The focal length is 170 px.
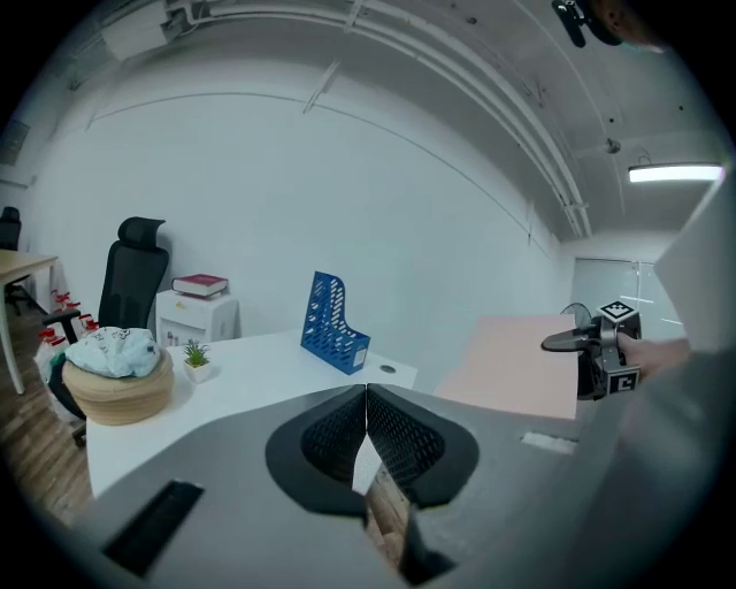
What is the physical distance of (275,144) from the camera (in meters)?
0.776

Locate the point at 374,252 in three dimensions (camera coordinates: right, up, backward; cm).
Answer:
(3.4, 25.3, -104.2)

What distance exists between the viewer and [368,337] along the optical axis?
0.611 metres

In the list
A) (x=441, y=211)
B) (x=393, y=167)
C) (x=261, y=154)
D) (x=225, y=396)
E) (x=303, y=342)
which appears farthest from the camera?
(x=441, y=211)

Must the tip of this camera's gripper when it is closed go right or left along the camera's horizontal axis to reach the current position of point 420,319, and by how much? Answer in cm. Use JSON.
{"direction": "right", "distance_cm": 35.8}

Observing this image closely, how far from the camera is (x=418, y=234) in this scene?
1.115m

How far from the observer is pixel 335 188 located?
92.3 centimetres

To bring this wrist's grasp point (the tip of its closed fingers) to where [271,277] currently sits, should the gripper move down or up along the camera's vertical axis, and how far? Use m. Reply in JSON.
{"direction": "up", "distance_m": 0.143}

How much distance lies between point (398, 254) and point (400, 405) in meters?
1.075

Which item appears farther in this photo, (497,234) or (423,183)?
(497,234)

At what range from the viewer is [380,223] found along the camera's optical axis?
40.53 inches

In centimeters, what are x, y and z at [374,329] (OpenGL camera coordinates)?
(3.6, -22.9, -110.5)

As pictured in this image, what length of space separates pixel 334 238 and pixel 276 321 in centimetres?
58.1

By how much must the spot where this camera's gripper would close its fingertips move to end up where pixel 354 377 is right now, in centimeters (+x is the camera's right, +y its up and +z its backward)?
(-5.6, -23.4, -45.1)

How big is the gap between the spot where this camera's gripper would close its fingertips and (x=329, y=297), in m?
0.548

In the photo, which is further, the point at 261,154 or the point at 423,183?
the point at 423,183

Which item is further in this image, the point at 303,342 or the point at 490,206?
the point at 490,206

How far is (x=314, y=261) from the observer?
0.948m

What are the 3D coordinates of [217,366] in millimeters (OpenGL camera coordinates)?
(-427, -206, -382)

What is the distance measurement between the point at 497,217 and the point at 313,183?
1604mm

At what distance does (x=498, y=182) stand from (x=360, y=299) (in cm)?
179.7

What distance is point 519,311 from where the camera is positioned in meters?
1.634

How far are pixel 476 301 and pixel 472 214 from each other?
2.426ft

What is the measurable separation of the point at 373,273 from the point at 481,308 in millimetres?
1061

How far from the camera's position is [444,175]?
1128mm

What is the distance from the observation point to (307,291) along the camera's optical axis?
0.960 m

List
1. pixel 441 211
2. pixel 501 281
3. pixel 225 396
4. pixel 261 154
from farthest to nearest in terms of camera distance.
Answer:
pixel 501 281 → pixel 441 211 → pixel 261 154 → pixel 225 396
